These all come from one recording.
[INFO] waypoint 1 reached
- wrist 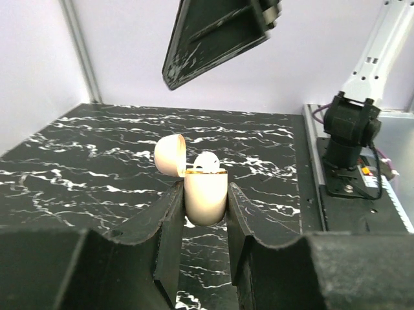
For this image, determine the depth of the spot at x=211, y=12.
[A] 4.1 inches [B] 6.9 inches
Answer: B
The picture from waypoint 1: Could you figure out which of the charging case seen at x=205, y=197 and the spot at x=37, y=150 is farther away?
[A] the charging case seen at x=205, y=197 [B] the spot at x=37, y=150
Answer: B
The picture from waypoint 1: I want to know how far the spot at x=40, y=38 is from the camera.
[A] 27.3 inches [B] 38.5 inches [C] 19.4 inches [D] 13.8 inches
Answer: A
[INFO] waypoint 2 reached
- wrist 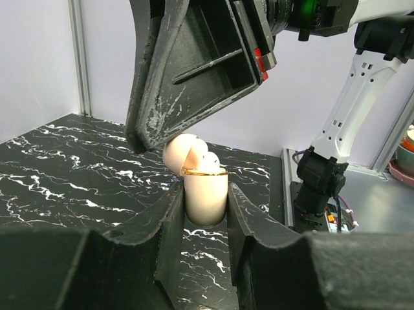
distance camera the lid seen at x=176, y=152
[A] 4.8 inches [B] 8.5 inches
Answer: A
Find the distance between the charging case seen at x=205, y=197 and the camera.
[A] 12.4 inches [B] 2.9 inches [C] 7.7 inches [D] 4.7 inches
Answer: D
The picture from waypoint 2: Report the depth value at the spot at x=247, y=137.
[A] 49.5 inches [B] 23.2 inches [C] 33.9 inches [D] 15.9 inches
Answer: C
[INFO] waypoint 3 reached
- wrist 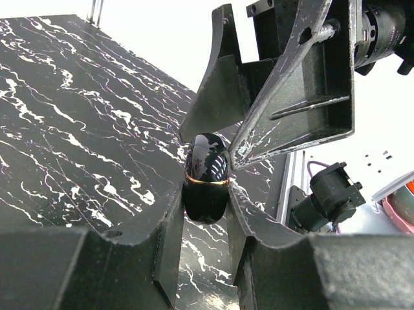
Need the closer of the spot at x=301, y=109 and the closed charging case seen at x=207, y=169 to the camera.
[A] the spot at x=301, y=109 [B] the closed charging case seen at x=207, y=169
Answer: B
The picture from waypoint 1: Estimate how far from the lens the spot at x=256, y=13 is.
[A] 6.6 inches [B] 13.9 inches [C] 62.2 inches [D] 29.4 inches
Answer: A
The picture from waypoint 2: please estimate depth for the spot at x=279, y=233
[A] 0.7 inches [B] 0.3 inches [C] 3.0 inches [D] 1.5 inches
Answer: C
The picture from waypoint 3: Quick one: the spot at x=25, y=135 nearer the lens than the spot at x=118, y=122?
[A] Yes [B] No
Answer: A
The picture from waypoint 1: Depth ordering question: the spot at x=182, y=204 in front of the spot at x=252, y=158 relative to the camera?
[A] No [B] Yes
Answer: B
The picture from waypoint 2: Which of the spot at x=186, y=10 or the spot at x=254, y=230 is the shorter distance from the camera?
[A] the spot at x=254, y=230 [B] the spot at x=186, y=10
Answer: A
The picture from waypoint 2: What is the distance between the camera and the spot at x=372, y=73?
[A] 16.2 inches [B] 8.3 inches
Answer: A
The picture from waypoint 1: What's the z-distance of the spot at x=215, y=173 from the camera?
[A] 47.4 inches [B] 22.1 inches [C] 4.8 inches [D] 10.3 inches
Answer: C
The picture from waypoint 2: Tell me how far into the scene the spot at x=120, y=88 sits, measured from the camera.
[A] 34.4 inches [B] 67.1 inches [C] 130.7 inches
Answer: A
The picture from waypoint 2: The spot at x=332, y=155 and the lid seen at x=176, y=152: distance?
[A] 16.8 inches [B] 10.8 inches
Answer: A
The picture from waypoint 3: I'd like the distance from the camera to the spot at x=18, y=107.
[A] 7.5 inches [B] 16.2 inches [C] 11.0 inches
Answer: B
